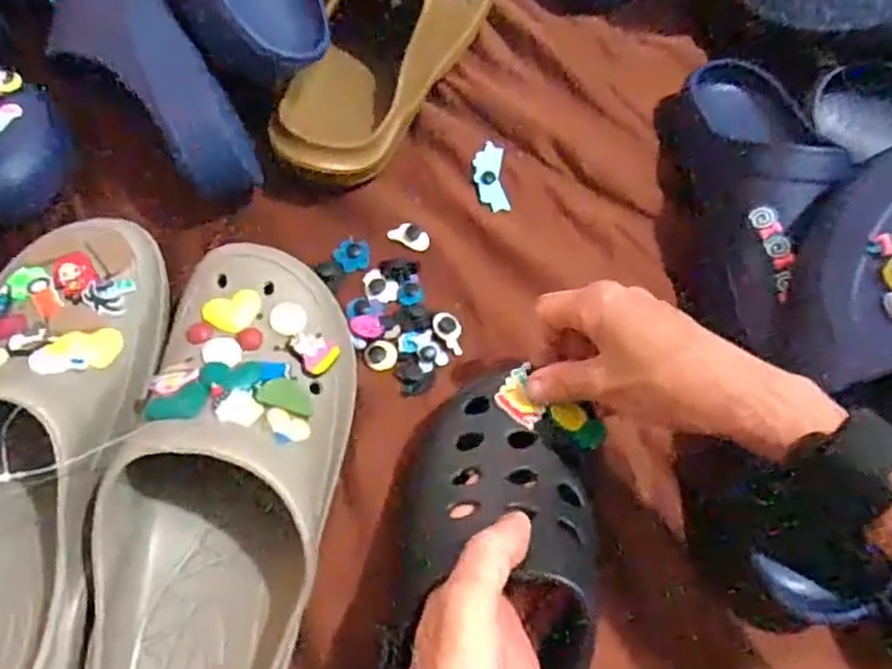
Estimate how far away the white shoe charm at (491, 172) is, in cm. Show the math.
Edges: (488, 140), (496, 213)
Physical size ≈ 5.7 cm
Size in the image = √((496 − 488)² + (213 − 140)²) = 73 px
Focal length ≈ 700 px
Depth = focal length × physical size / size in the image = 700 × 5.7 / 73 = 54.7 cm
